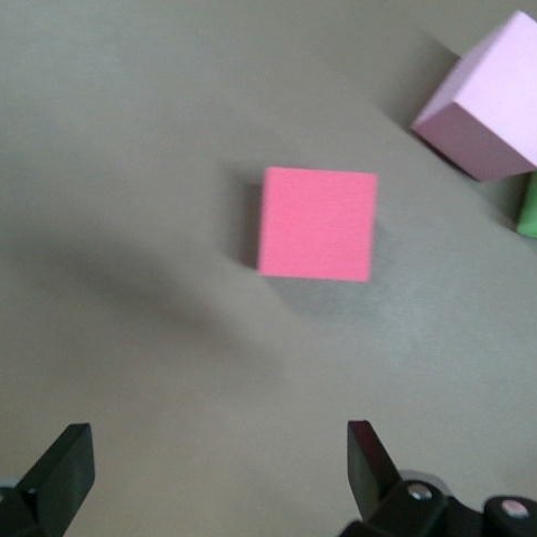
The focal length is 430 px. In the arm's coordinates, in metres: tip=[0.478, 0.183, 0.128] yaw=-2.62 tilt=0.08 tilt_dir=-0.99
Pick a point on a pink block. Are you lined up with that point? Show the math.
Pink block: pixel (318, 212)
Where the gripper would land: (233, 350)
Offset right in the picture ≈ 0.050 m
Offset up in the picture ≈ 0.089 m
Picture right, in the arm's axes = (cos(yaw), sin(yaw)) = (cos(-2.62), sin(-2.62)) = (-0.867, -0.498)
Picture up, in the arm's axes = (-sin(yaw), cos(yaw)) = (0.498, -0.867)
Move = offset right × picture right + offset up × picture up = 0.050 × (-0.867, -0.498) + 0.089 × (0.498, -0.867) = (0.001, -0.102) m
Target = tip + move = (0.478, 0.183) + (0.001, -0.102) = (0.479, 0.081) m
Distance to move = √(0.001² + (-0.102)²) = 0.102 m
Lined up (within 0.02 m)? 0.102 ≥ 0.02, so no
